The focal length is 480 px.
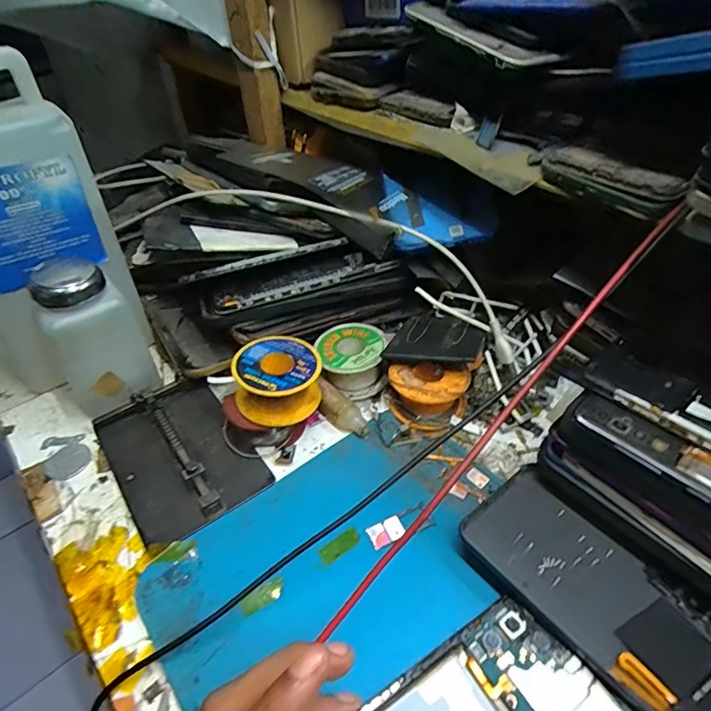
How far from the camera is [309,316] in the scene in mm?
362

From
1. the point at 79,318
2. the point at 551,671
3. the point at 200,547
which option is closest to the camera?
the point at 551,671

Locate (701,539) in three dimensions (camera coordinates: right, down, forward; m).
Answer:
(0.156, 0.083, 0.214)

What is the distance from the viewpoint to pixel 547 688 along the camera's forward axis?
20.4 cm

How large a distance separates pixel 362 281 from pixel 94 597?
0.257 meters

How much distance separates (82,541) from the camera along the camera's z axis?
0.269 m

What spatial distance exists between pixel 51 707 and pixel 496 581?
4.139ft

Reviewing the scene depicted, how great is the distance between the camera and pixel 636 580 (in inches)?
9.38

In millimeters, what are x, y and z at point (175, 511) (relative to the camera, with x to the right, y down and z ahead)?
(-106, 91, 278)

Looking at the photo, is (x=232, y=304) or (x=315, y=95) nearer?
(x=232, y=304)

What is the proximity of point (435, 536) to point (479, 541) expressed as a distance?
0.028 m

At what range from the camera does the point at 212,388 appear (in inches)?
14.06

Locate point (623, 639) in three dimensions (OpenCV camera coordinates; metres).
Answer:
(0.122, 0.129, 0.216)

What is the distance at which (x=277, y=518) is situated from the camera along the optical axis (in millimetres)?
275

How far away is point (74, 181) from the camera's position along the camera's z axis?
29.7 centimetres

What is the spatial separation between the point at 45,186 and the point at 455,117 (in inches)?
10.51

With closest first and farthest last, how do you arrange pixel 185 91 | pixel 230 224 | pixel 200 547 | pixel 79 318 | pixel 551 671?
pixel 551 671 < pixel 200 547 < pixel 79 318 < pixel 230 224 < pixel 185 91

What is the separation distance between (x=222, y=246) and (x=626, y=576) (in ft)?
1.093

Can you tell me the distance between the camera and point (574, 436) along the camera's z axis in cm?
24.5

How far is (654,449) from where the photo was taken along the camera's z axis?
21.9 cm

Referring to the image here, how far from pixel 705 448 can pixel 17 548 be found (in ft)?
5.257

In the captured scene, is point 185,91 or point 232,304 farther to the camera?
point 185,91
